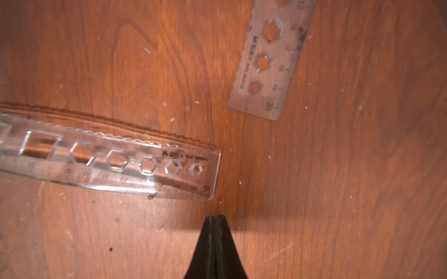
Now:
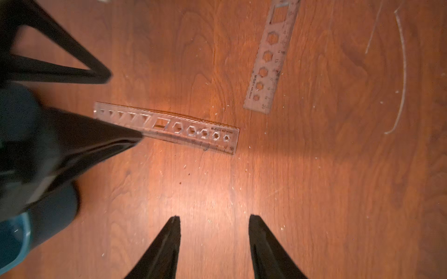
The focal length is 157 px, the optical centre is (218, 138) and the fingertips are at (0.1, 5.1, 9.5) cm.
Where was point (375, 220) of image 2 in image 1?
[418, 277]
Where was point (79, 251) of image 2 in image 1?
out of view
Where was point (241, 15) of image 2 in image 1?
out of view
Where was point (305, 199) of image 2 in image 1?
[326, 258]
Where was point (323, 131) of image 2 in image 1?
[368, 153]
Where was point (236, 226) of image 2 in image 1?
out of view
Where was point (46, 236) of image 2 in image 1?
out of view
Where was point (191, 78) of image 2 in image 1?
[110, 36]
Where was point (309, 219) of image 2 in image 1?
out of view
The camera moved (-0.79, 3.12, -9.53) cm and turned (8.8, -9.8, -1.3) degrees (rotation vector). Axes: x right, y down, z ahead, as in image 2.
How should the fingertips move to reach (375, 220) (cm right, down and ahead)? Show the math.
Match in image 1: (418, 277)
Lens distortion: small
With the camera's turn undone = (418, 277) rotated by (-8.8, 9.8, 1.3) degrees = (569, 401)
Shift in x = 569 - 375 = 194 px
Pixels from centre = 569 - 218 = 351 px
Depth = (focal length * move right - pixels from centre * move ahead) / shift = (157 * (-0.79) - 351 * (-9.53)) / 194 = (-124.03 - (-3345.03)) / 194 = 3221 / 194 = 16.6 cm
Right of the camera ≈ 16.7 cm
Down from the camera ≈ 8.2 cm
Offset = (right, down, depth) - fingertips = (16.7, 8.2, 16.6) - (0.1, 5.1, 9.5) = (16.6, 3.1, 7.1) cm
Between the fingers? no
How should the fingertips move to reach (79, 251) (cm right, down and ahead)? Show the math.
Match in image 1: out of view, so can't triangulate
Depth by eye ≈ 23.1 cm
Right of the camera ≈ -20.5 cm
Down from the camera ≈ 15.6 cm
Offset = (right, down, depth) - fingertips = (-20.5, 15.6, 23.1) - (0.1, 5.1, 9.5) = (-20.6, 10.5, 13.6) cm
Between the fingers? no
